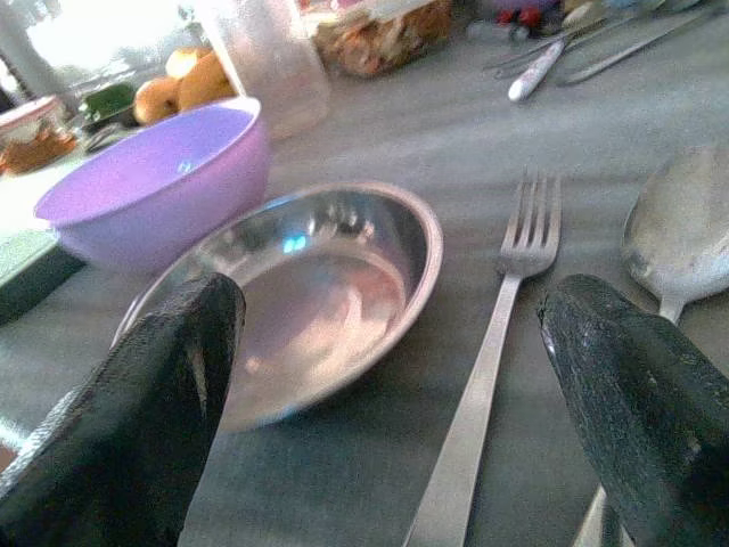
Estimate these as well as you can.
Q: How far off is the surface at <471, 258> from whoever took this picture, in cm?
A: 19.2 centimetres.
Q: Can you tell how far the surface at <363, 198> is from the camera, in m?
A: 0.211 metres.
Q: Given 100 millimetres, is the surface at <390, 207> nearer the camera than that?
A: No.
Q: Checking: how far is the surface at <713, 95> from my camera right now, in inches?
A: 9.1 inches.
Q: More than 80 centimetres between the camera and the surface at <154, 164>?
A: No.
